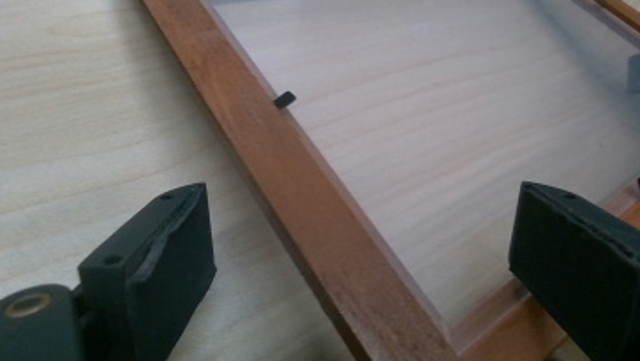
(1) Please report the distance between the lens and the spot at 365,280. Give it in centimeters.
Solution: 7.7 cm
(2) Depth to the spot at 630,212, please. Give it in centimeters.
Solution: 11.0 cm
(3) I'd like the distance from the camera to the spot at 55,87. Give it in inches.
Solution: 5.0 in
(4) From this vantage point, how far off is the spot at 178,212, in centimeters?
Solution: 8.1 cm
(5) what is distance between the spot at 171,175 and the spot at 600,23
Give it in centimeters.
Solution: 31.9 cm
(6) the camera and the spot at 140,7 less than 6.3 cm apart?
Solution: nope
